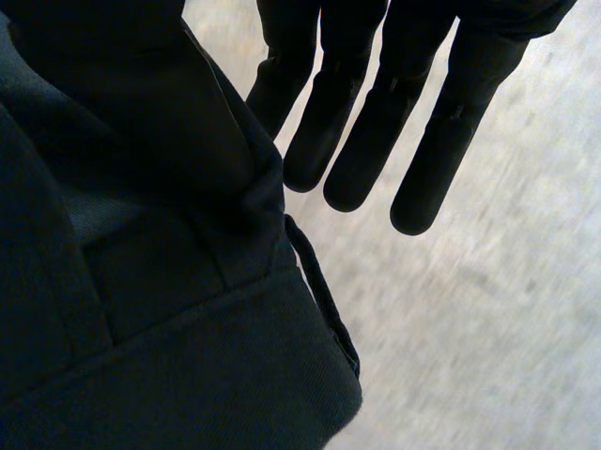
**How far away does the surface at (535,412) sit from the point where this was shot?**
47.6 centimeters

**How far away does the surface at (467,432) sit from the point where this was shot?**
49.7 centimeters

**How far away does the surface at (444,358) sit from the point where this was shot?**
48.8 centimeters

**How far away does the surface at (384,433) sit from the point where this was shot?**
51.7 centimeters

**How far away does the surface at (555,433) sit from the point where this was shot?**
47.4 centimeters

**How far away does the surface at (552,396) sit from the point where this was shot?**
47.0 centimeters

